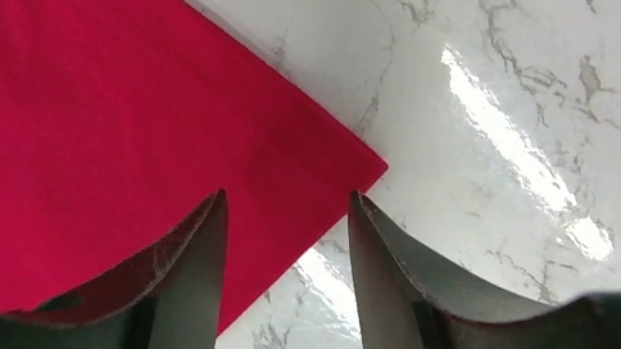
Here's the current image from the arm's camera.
Question: Is the cloth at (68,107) inside 3.9 centimetres of the manipulator's finger tips? (Y/N)
Answer: N.

